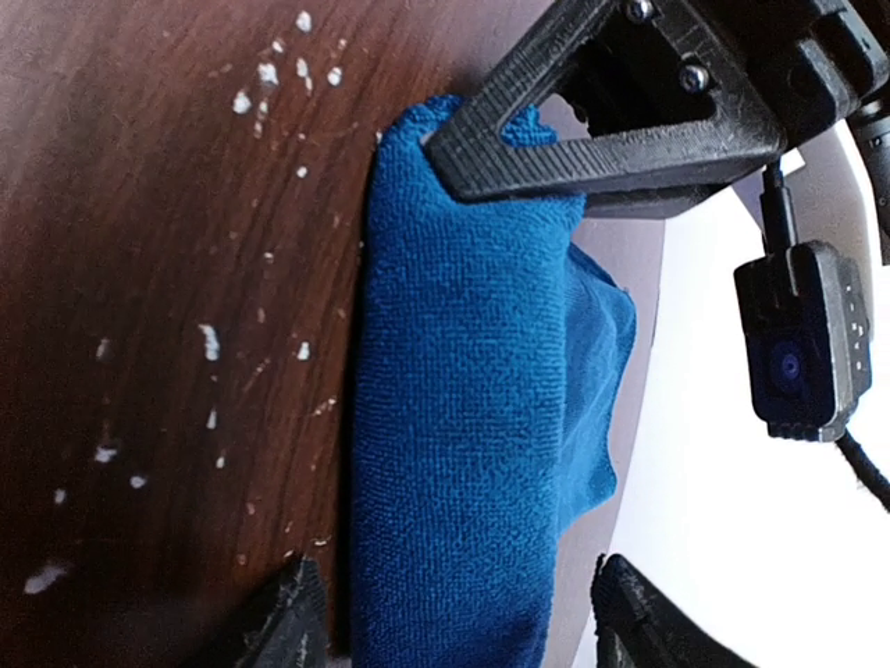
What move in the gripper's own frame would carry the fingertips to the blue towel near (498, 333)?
You'd move 0.7 centimetres right, 5.0 centimetres up and 2.1 centimetres forward.
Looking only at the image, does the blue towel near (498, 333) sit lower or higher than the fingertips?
The blue towel near (498, 333) is higher in the image.
